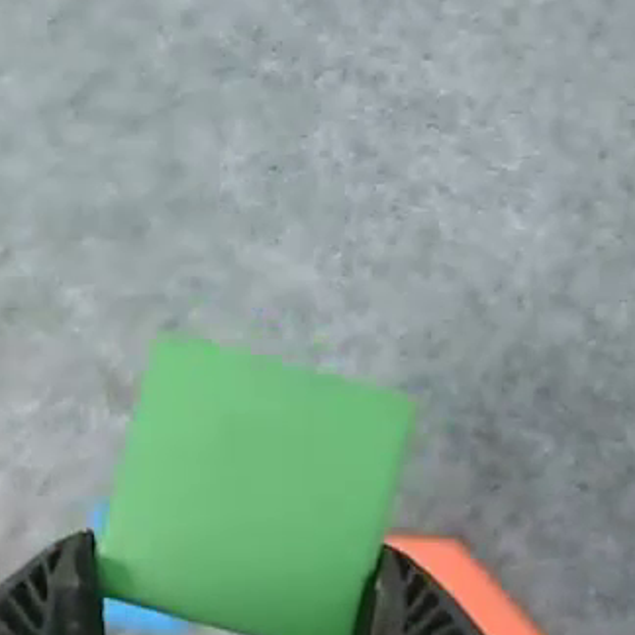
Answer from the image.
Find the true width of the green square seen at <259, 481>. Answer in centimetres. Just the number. 4
